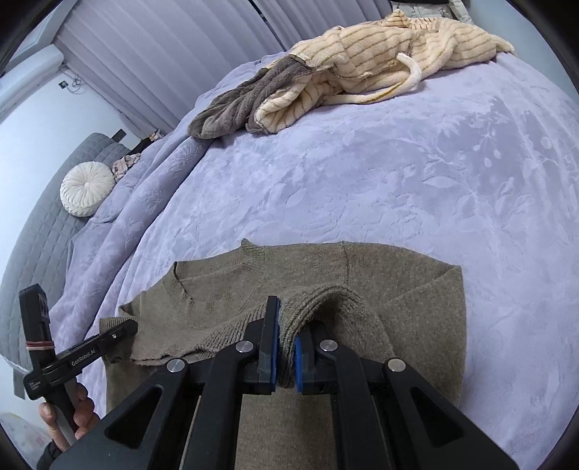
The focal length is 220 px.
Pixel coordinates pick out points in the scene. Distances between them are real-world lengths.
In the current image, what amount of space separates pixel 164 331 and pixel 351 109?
1.382ft

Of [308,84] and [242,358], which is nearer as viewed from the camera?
[242,358]

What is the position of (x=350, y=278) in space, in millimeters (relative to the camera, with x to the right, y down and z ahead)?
(53, 24, 171)

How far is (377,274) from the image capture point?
6.34 inches

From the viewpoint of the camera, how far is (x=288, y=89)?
0.977 ft

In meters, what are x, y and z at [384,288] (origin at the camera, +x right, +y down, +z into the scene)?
(0.076, 0.031, 0.154)

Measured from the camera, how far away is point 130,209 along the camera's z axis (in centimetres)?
46.5

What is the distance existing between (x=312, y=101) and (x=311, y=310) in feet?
1.211

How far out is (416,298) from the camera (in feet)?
0.430

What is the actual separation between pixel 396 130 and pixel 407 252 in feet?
0.506

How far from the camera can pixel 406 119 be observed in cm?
20.9

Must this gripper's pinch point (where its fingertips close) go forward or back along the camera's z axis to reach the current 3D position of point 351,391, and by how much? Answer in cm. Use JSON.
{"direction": "back", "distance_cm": 7.4}

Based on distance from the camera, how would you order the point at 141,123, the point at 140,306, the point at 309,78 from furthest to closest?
the point at 141,123
the point at 140,306
the point at 309,78

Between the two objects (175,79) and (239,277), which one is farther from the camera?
(175,79)

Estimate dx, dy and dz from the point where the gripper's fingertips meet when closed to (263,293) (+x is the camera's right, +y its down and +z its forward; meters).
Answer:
(-0.021, 0.007, 0.081)

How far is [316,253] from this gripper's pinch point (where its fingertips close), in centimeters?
7.7

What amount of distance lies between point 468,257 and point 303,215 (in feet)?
0.545

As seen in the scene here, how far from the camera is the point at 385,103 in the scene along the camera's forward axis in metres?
0.253

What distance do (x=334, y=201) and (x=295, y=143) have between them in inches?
5.12

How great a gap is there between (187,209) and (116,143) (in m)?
1.605

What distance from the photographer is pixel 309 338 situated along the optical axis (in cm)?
8.5

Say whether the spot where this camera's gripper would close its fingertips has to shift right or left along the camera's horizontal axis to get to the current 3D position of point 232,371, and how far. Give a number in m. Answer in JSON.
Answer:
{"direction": "left", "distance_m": 0.018}

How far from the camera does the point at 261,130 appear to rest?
0.367 metres

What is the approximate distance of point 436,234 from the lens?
0.506 ft

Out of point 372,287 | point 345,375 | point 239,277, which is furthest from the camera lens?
point 239,277

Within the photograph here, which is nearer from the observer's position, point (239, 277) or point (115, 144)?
point (239, 277)

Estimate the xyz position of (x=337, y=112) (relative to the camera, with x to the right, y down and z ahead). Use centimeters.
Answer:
(8.5, -21.6, 30.0)
